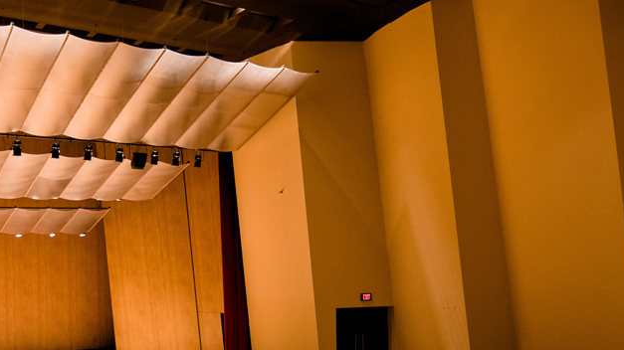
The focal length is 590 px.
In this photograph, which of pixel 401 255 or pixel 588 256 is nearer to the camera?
pixel 588 256

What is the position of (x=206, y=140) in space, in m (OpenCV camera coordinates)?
(-2.60, -0.82, 14.17)

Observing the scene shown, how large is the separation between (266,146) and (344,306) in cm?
429

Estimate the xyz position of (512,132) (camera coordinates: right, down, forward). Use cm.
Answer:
(367, -72, 1267)

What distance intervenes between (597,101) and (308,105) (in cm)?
541

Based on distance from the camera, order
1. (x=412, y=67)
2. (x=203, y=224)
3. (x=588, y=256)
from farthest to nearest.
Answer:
(x=203, y=224), (x=412, y=67), (x=588, y=256)

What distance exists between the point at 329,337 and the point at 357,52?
663cm

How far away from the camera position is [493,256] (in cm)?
1257

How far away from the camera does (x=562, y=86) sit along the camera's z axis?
470 inches

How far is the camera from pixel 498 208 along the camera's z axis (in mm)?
12892

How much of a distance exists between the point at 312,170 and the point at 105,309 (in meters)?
12.2

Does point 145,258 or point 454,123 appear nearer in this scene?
point 454,123

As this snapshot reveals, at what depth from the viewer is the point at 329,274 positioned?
1324 cm

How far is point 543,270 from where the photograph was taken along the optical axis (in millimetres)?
12017

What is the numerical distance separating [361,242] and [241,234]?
10.8ft

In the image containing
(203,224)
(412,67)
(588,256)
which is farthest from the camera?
(203,224)

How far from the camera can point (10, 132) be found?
11.3m

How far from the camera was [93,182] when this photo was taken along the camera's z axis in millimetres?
14307

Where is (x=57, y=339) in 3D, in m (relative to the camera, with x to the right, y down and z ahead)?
(-9.42, 6.05, 19.86)

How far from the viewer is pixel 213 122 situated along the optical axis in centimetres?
1362

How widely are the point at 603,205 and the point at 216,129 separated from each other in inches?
304

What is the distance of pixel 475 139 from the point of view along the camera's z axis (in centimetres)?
1292

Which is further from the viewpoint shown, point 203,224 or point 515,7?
point 203,224
